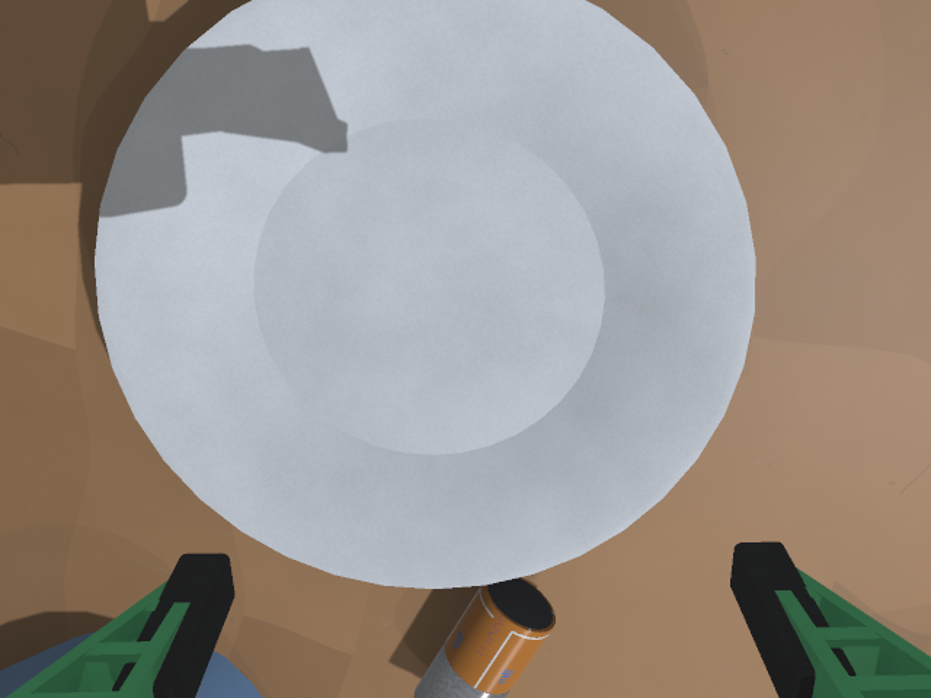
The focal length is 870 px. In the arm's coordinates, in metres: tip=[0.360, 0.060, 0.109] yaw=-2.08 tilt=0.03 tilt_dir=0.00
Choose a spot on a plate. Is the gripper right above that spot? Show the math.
Plate: pixel (425, 281)
Going straight down, the gripper lands at: (483, 286)
Error right in the image ≈ -0.016 m
Error up in the image ≈ 0.002 m
Image right, in the arm's axes = (cos(yaw), sin(yaw)) = (cos(-2.08), sin(-2.08)) = (-0.487, -0.873)
Image up, in the arm's axes = (-sin(yaw), cos(yaw)) = (0.873, -0.487)
Move = error right × image right + error up × image up = -0.016 × (-0.487, -0.873) + 0.002 × (0.873, -0.487) = (0.010, 0.013) m
New position = tip + move = (0.360, 0.060) + (0.010, 0.013) = (0.370, 0.073) m
Length of the move = √(0.010² + 0.013²) = 0.016 m
Lined up (within 0.02 m)? 0.016 < 0.02, so yes
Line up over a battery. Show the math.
Battery: pixel (490, 643)
Going straight down, the gripper lands at: (483, 286)
Error right in the image ≈ 0.000 m
Error up in the image ≈ -0.107 m
Image right, in the arm's axes = (cos(yaw), sin(yaw)) = (cos(-2.08), sin(-2.08)) = (-0.487, -0.873)
Image up, in the arm's axes = (-sin(yaw), cos(yaw)) = (0.873, -0.487)
Move = error right × image right + error up × image up = 0.000 × (-0.487, -0.873) + (-0.107) × (0.873, -0.487) = (-0.093, 0.052) m
New position = tip + move = (0.360, 0.060) + (-0.093, 0.052) = (0.267, 0.112) m
Length of the move = √((-0.093)² + 0.052²) = 0.107 m
Already lined up (within 0.02 m)? 0.107 ≥ 0.02, so no
